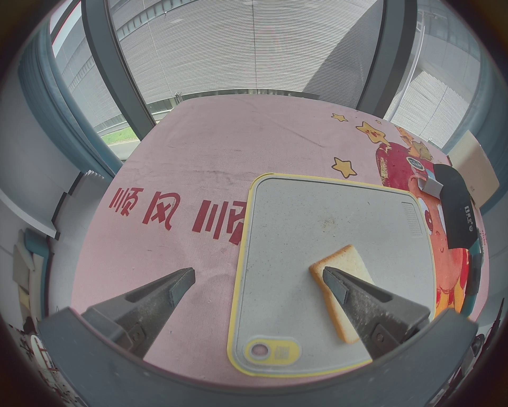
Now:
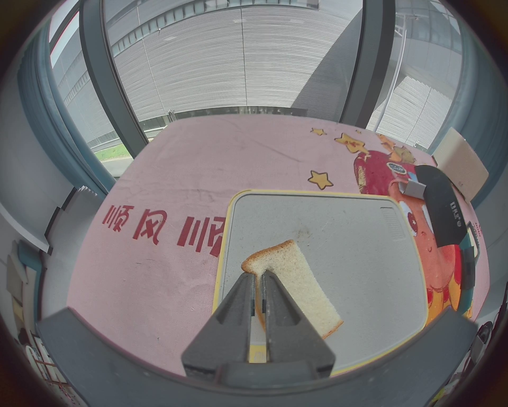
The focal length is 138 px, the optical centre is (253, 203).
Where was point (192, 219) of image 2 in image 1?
[208, 202]
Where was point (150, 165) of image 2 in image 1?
[160, 145]
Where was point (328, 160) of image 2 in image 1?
[351, 148]
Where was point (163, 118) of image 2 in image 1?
[170, 101]
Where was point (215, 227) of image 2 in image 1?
[235, 212]
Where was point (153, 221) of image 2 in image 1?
[165, 204]
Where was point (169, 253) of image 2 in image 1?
[183, 239]
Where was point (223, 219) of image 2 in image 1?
[243, 203]
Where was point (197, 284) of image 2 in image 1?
[215, 274]
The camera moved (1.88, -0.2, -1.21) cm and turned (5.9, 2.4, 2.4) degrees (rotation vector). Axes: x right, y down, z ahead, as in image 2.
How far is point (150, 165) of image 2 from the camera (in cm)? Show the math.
In image 1: (160, 145)
Lens distortion: too large to triangulate
Depth ≈ 23.0 cm
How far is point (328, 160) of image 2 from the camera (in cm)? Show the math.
In image 1: (351, 148)
Lens distortion: too large to triangulate
Depth ≈ 21.7 cm
